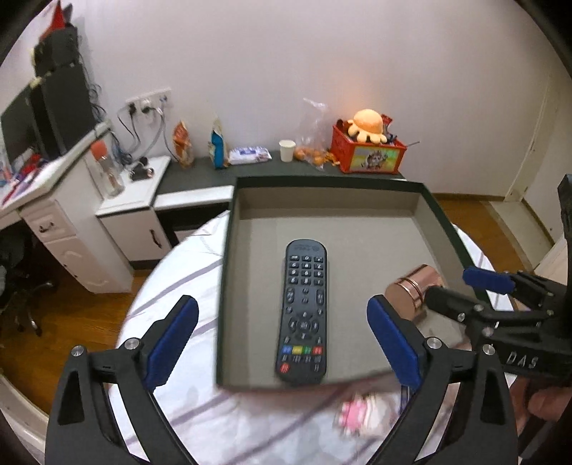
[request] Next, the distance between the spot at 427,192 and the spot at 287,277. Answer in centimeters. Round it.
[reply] About 25 centimeters.
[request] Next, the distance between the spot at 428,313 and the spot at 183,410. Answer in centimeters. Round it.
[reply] About 28 centimeters.
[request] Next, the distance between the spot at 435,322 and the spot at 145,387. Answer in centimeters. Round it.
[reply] About 27 centimeters.
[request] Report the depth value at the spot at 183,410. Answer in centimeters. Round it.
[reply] The camera is 14 centimeters from the spot at 183,410.
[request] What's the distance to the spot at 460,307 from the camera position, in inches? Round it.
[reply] Depth: 4 inches.
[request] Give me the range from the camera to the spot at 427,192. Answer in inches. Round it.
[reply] The spot at 427,192 sits about 11 inches away.
